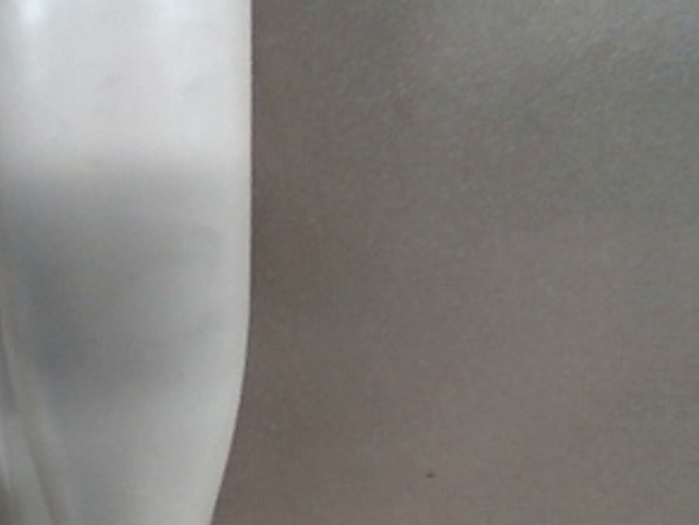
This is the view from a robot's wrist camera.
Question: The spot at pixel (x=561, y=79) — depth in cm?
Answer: 19.5cm

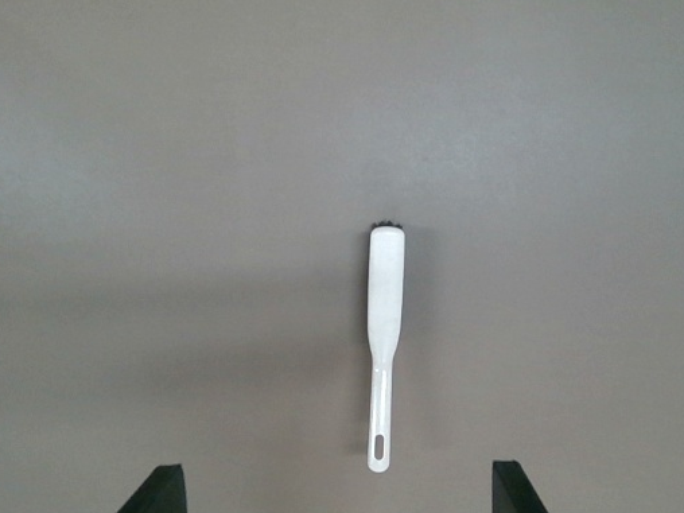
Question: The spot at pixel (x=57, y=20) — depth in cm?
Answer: 62.8cm

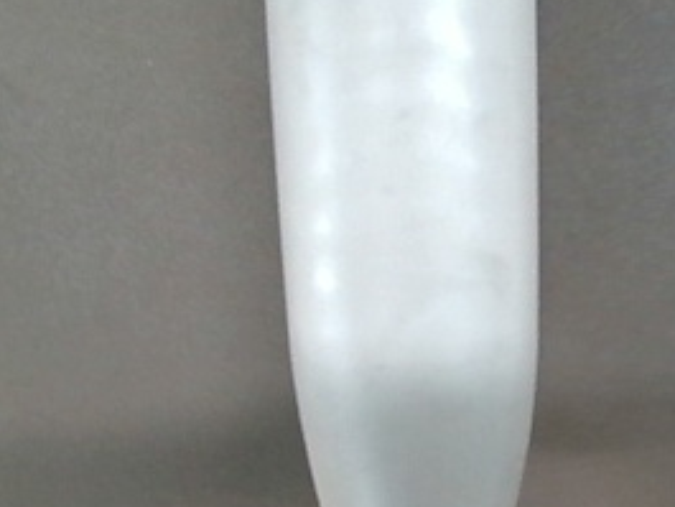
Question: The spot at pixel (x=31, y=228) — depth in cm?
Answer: 24.2cm

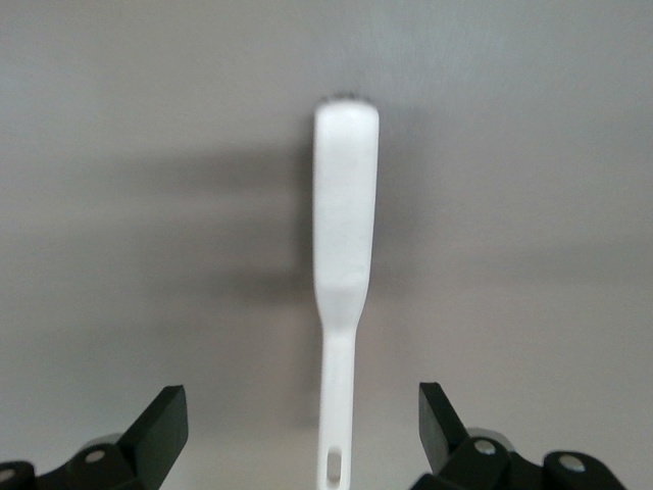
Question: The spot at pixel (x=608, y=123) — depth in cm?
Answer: 26.7cm

